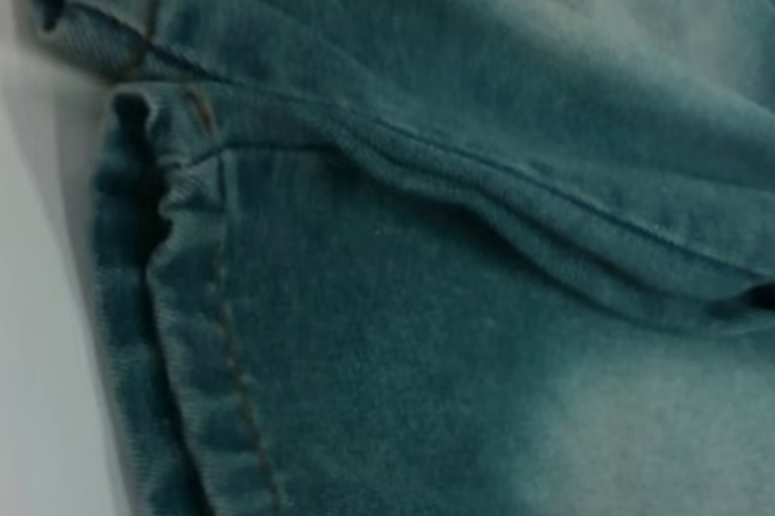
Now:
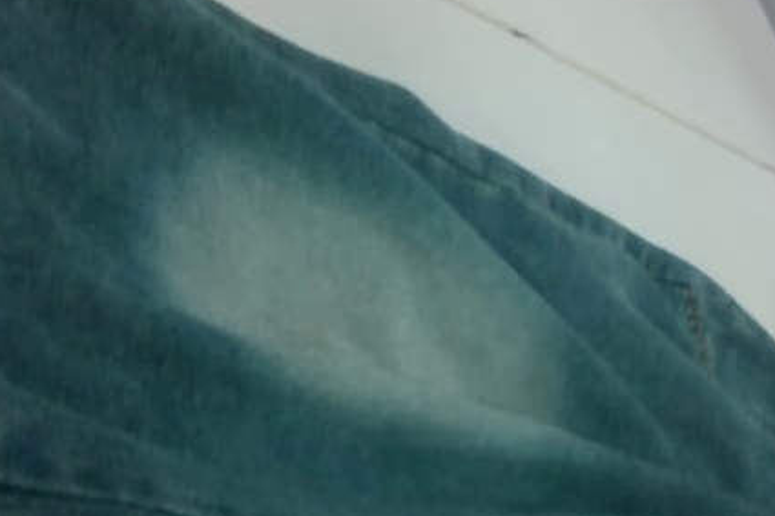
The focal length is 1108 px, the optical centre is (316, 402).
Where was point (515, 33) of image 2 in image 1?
out of view
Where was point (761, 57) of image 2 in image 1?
out of view
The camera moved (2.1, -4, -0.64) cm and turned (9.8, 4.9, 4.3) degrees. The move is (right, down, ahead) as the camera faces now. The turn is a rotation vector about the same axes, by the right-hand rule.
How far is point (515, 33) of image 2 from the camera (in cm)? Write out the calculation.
In image 1: out of view, so can't triangulate
Depth: about 53.1 cm
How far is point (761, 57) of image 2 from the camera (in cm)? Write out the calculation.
In image 1: out of view, so can't triangulate
Depth: about 85.2 cm
